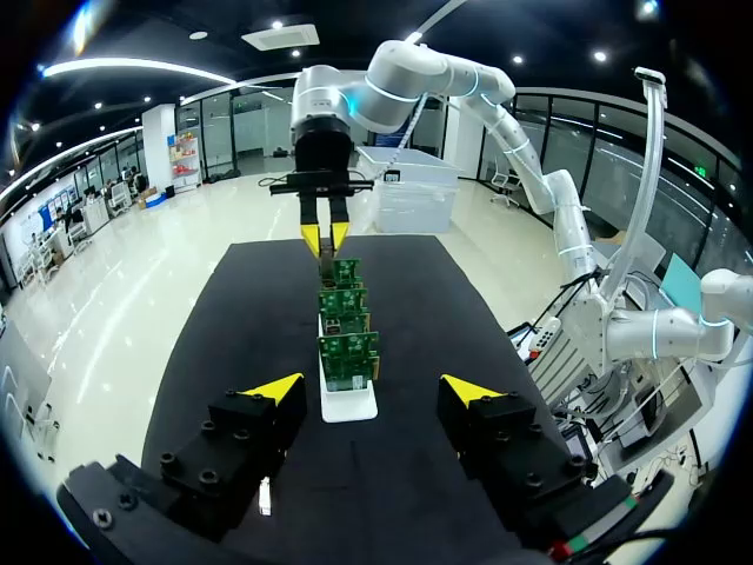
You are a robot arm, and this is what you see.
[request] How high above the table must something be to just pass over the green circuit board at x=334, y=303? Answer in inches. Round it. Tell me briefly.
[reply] Its top is 6 in up.
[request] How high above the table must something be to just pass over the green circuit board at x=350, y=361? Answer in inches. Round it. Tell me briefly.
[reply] It reaches 6 in.
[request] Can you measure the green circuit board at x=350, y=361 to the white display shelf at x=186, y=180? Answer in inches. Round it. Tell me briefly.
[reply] Best guess: 252 in.
